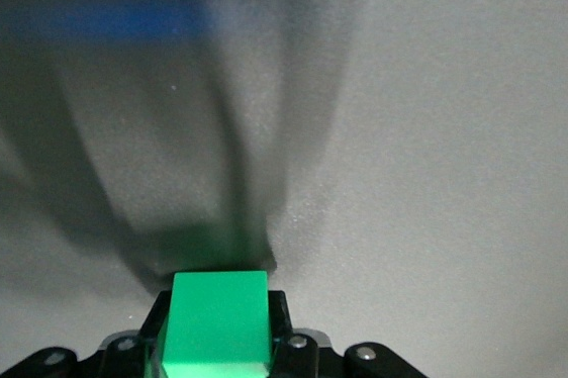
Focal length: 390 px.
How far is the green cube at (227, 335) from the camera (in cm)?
13.0
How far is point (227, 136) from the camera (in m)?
0.108
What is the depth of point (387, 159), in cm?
12.0
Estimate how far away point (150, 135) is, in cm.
10.4
